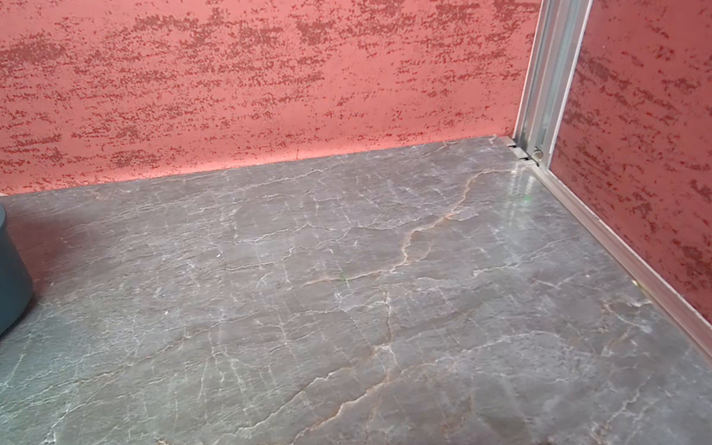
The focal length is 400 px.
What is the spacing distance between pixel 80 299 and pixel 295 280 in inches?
6.44

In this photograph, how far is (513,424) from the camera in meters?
0.209

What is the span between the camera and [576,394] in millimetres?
221

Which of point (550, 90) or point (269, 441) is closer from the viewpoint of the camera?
point (269, 441)

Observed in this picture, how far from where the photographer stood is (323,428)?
208 mm

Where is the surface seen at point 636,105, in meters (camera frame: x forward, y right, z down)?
(0.370, 0.238, -0.092)

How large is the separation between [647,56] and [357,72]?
0.252 m

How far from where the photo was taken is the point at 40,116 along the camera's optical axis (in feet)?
1.326

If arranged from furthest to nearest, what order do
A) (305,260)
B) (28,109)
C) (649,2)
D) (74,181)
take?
1. (74,181)
2. (28,109)
3. (649,2)
4. (305,260)

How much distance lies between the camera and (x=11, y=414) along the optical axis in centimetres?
21.4

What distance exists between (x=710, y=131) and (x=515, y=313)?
19.1cm

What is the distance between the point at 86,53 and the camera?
380 mm

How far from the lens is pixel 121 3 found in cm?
36.4

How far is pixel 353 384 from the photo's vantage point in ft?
0.748

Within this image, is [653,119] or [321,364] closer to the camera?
[321,364]

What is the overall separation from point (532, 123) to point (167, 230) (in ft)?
1.344

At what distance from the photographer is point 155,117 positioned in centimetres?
42.4

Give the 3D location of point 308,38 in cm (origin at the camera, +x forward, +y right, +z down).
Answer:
(41.0, -4.9, -17.1)

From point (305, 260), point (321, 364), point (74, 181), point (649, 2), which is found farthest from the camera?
point (74, 181)

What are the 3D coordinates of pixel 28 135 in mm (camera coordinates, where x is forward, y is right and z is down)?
(412, -354, -87)

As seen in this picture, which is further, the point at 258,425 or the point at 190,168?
the point at 190,168

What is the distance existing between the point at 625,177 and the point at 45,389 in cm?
48.1

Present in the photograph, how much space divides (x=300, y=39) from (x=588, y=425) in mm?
376
